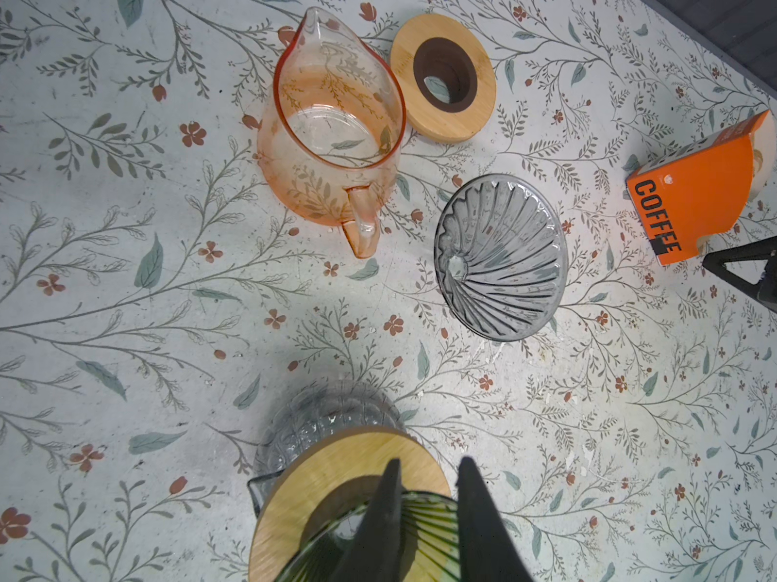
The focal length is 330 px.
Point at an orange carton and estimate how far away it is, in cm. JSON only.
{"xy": [692, 190], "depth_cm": 34.2}
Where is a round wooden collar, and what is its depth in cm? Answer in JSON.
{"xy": [436, 49], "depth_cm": 28.1}
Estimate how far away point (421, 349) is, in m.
0.292
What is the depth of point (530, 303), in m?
0.255
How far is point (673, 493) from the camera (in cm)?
40.3
